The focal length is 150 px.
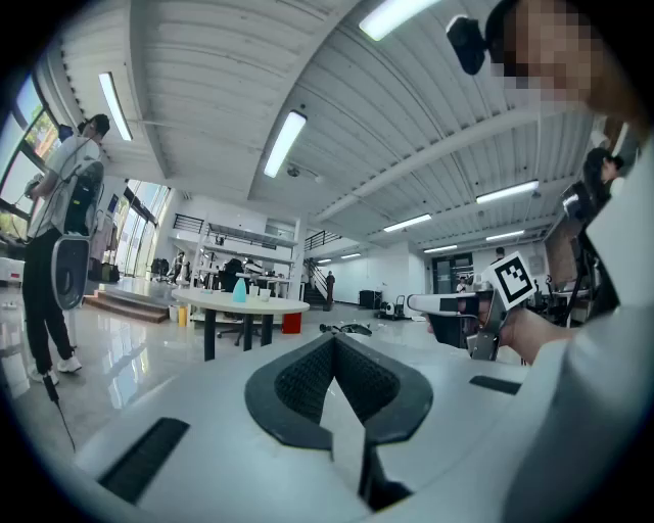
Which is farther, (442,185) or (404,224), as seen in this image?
(404,224)

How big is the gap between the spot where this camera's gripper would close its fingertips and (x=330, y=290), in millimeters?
5830

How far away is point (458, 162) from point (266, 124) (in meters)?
2.899

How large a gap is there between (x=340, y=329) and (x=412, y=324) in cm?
248.7

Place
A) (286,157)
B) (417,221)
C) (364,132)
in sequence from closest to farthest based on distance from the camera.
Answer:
(364,132), (286,157), (417,221)

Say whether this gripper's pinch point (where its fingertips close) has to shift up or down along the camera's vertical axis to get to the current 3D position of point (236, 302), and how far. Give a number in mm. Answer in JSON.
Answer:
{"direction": "down", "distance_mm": 187}

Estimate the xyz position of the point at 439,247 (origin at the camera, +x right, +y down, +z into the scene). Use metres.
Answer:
(4.059, -0.464, 4.963)

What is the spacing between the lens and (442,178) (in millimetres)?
2238

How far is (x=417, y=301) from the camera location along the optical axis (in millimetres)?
205

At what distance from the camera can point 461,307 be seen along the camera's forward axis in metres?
0.173

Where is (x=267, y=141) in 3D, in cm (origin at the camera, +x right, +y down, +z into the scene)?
(-93.0, -177.7, 187.1)

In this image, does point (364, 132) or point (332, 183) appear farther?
point (332, 183)

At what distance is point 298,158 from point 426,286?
6317 millimetres

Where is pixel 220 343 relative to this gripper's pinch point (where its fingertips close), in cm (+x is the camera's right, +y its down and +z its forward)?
(-154.2, 112.2, 163.1)

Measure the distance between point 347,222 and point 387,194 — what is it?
65.90 inches

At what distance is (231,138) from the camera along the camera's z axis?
176.1cm

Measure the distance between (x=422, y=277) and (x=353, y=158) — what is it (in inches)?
208.66

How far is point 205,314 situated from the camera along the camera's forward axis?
85.4 cm

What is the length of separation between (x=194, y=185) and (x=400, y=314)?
22.473 feet

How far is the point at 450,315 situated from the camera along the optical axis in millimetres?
179

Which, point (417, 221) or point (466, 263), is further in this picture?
point (466, 263)

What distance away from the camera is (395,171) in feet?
7.270

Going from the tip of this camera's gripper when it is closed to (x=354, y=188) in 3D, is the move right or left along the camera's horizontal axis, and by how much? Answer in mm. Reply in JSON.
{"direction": "right", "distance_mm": 496}

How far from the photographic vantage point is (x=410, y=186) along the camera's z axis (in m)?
2.653

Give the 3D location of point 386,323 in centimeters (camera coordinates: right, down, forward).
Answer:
(169.3, 187.3, 422.6)

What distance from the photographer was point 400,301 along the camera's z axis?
5.022m

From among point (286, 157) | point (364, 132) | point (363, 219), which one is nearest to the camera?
point (364, 132)
